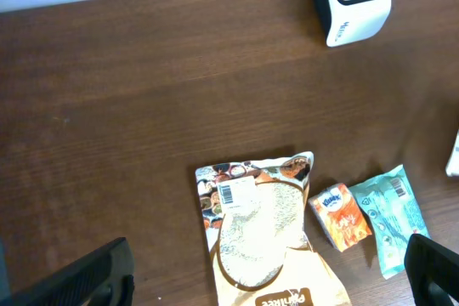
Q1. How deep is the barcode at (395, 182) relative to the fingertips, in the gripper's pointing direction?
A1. Close to 238 mm.

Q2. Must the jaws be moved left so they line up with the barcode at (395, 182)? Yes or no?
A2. No.

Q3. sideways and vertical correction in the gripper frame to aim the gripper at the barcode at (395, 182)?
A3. It's 164 mm to the right and 121 mm down in the gripper's frame.

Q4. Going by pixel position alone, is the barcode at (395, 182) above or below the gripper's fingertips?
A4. The barcode at (395, 182) appears above the gripper's fingertips in the image.

